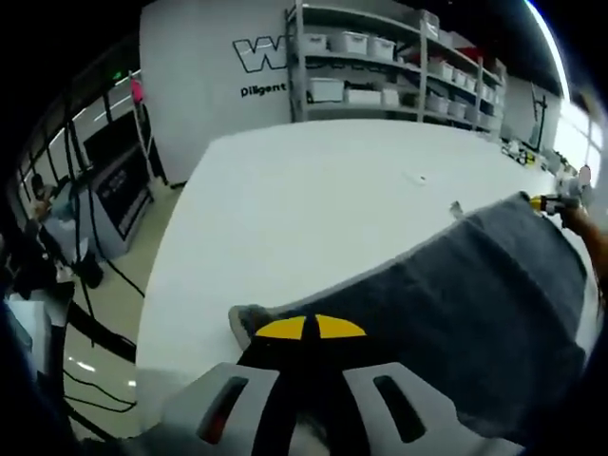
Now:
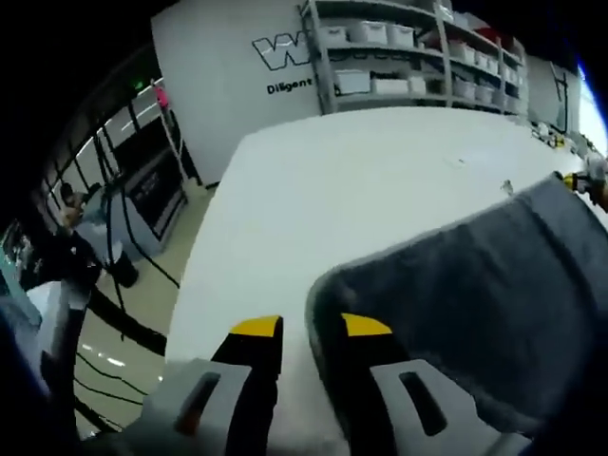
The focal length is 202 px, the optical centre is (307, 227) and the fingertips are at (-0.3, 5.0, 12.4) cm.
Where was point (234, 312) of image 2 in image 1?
[193, 320]
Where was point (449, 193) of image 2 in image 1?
[404, 210]
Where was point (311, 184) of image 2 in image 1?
[268, 195]
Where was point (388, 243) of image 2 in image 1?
[340, 268]
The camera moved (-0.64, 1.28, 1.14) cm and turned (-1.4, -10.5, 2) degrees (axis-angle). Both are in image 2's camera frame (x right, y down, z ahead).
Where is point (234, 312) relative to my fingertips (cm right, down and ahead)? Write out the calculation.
Match in image 1: (193, 320)
Lens distortion: too large to triangulate
Estimated depth ~ 16.8 cm
Right of the camera ~ -6.9 cm
Down from the camera ~ 7.9 cm
From the fingertips = (right, down, depth) - fingertips = (-6.9, 7.9, 16.8) - (-0.3, 5.0, 12.4) = (-6.6, 2.9, 4.4) cm
Would closing now pinch that exact spot? no
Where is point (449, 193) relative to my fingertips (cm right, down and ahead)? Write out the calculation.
Match in image 1: (404, 210)
Lens distortion: too large to triangulate
Estimated depth ~ 23.3 cm
Right of the camera ~ 20.3 cm
Down from the camera ~ -4.8 cm
From the fingertips = (right, down, depth) - fingertips = (20.3, -4.8, 23.3) - (-0.3, 5.0, 12.4) = (20.6, -9.8, 10.9) cm
Would closing now pinch that exact spot? no
